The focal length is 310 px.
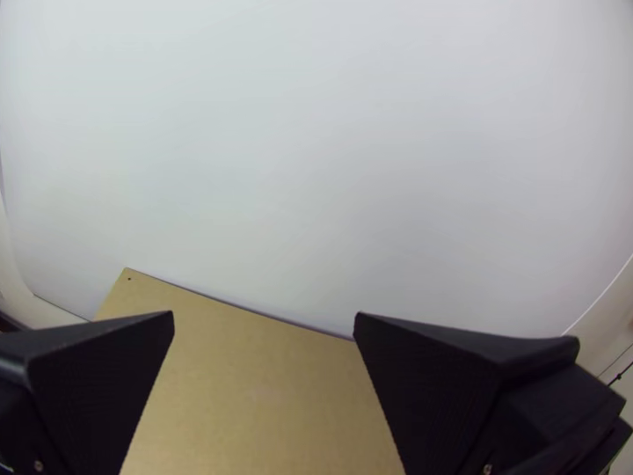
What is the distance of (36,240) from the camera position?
51.1cm

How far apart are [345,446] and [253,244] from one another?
17.14 inches

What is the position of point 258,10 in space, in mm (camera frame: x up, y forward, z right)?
(283, 296, -58)

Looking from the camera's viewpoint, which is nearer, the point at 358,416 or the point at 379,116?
the point at 379,116

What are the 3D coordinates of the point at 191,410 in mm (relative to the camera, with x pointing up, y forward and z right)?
(-297, 424, -201)

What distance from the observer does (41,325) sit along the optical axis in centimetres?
78.8

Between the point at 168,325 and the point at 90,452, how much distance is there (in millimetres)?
57

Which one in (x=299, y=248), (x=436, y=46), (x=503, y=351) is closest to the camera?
(x=503, y=351)

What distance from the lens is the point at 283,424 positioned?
0.481 metres

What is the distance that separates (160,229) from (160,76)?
0.282m

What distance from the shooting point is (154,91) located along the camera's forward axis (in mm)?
348

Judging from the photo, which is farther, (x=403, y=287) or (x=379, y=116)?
(x=403, y=287)

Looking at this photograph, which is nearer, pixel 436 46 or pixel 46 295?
pixel 436 46

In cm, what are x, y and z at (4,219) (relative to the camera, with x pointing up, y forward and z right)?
(5.2, 46.3, -78.2)

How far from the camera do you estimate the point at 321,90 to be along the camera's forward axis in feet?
1.215

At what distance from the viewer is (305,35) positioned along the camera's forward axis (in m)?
0.321

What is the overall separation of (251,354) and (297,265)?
202 mm

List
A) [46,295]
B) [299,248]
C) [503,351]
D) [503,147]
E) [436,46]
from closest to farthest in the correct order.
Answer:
[503,351] → [436,46] → [503,147] → [299,248] → [46,295]

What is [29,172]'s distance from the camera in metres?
0.397

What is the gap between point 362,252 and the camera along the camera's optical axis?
1.833 ft

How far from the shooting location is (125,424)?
59 millimetres

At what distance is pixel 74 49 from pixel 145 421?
608 millimetres

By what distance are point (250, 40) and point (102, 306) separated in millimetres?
538
